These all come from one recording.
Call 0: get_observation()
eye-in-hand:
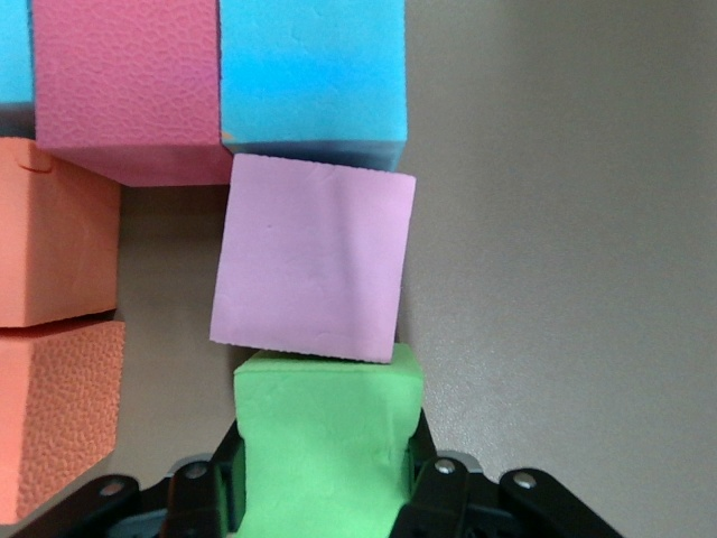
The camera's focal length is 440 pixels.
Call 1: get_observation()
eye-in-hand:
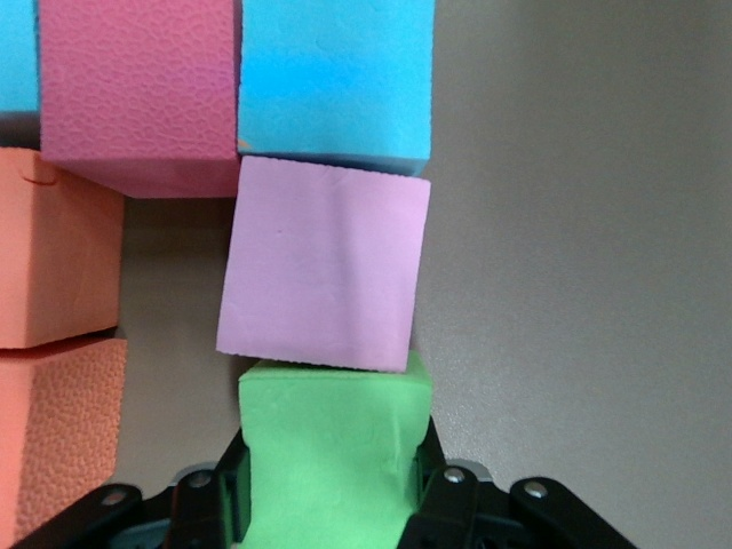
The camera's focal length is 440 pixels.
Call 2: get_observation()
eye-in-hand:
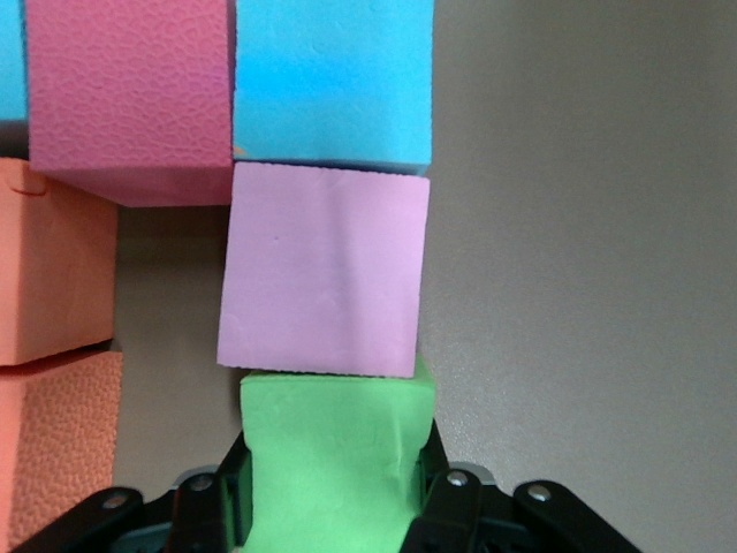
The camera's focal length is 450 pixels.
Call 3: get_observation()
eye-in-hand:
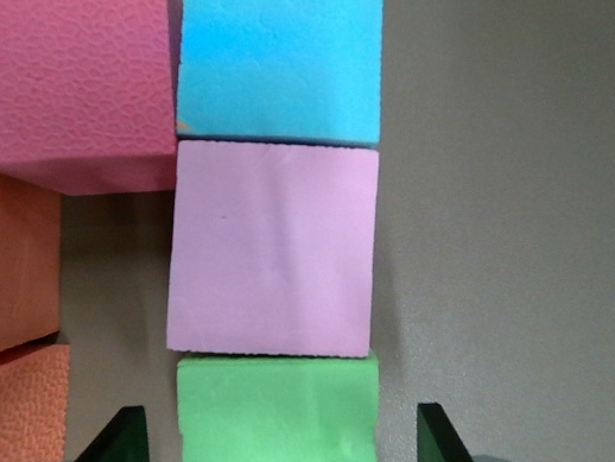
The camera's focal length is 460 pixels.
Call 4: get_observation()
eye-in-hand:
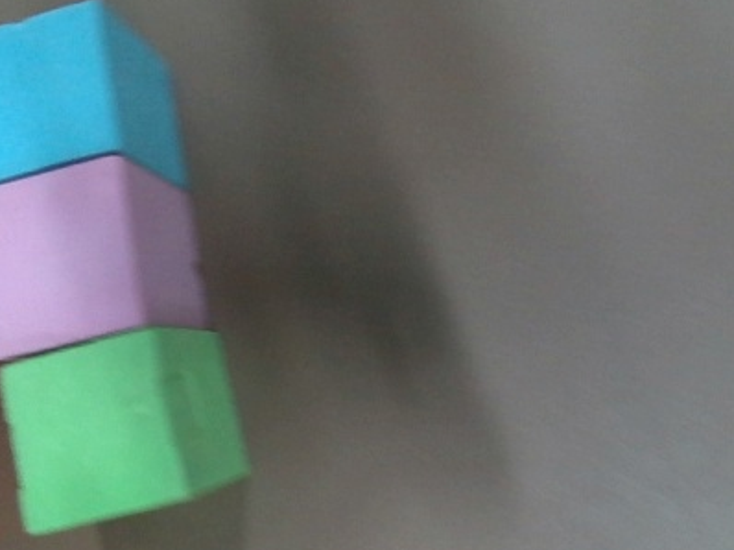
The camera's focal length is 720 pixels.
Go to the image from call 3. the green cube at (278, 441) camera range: 0.129 m
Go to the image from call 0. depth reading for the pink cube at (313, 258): 0.138 m
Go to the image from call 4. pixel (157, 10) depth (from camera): 0.327 m
